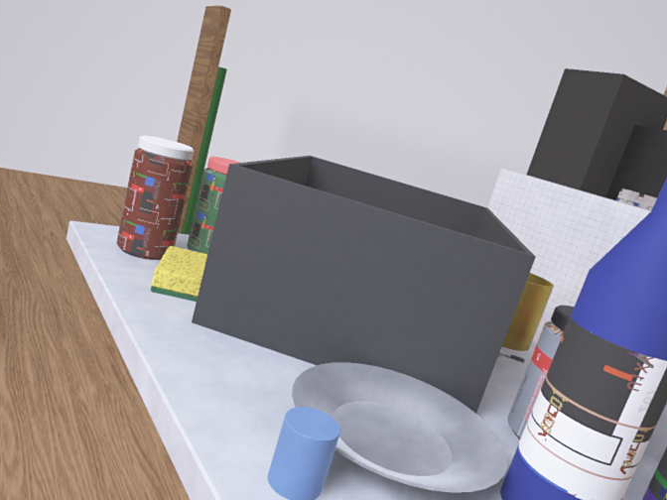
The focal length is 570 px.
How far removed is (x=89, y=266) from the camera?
2.221ft

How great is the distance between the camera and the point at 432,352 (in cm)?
55.1

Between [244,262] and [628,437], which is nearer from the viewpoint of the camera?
[628,437]

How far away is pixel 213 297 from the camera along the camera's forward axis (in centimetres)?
57.6

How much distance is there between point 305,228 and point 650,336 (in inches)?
11.90

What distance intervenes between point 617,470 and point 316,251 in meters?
0.30

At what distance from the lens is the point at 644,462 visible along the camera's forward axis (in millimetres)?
573

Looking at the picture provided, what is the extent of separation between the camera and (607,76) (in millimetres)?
2459

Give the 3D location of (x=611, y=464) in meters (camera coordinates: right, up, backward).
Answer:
(0.187, -0.144, -0.386)

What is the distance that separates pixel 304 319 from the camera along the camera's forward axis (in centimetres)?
56.6

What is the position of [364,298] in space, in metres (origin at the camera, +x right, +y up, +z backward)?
(0.030, -0.047, -0.552)

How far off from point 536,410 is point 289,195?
28.4 centimetres

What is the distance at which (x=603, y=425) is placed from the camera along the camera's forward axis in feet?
1.25

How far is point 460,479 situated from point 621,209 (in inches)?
30.86

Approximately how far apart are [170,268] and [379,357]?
0.857 feet

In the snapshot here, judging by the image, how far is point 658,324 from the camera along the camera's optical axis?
364 millimetres

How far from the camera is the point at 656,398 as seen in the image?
377 mm

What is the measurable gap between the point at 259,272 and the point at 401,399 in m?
0.18

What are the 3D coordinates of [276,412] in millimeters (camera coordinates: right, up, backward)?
(-47, -133, -465)
